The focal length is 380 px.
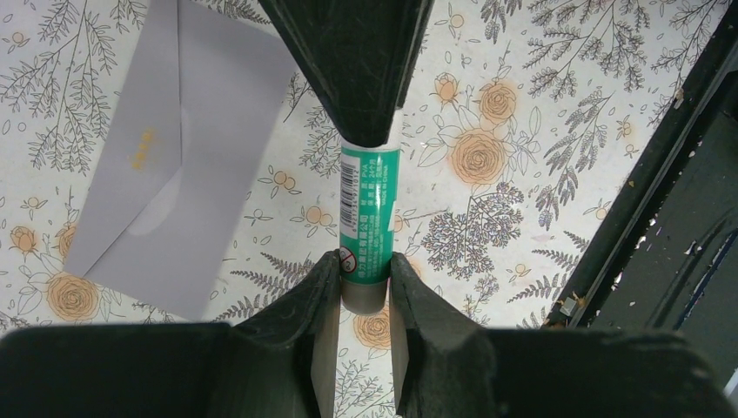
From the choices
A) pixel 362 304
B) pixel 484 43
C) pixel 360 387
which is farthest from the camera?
pixel 360 387

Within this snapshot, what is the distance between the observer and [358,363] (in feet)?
0.963

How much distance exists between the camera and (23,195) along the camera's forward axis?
27.7cm

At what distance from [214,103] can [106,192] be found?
0.106 meters

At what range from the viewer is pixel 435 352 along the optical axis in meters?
0.051

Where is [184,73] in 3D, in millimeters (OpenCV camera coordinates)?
(-134, -101, 268)

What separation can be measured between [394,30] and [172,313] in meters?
0.281

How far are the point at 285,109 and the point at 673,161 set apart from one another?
292mm

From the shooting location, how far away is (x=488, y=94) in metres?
0.271

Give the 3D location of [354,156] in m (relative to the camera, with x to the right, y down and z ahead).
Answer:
(-0.005, -0.017, 0.113)

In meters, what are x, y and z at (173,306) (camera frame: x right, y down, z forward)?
(-0.152, 0.072, 0.287)

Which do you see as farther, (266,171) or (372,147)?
(266,171)

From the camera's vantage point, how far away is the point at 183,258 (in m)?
0.283

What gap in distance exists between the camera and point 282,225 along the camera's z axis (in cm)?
28.1

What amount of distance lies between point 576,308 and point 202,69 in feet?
1.104

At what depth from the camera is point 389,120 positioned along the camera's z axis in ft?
0.342

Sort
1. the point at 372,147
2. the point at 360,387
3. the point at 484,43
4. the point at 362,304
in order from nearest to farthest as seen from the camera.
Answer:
the point at 372,147 < the point at 362,304 < the point at 484,43 < the point at 360,387

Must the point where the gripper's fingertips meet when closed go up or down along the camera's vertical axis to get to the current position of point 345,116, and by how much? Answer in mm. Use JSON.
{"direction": "up", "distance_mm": 46}

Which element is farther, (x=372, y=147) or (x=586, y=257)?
(x=586, y=257)

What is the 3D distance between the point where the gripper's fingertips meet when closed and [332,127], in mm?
150

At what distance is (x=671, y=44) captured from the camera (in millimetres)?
267

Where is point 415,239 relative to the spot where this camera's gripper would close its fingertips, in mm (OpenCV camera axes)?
(36, 1, 133)

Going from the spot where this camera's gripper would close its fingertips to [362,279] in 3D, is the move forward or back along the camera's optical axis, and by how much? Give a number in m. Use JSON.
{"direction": "back", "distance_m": 0.018}

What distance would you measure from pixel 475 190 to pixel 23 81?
0.338m

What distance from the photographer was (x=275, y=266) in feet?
0.932

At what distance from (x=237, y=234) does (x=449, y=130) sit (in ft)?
0.577

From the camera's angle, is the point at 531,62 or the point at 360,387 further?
the point at 360,387
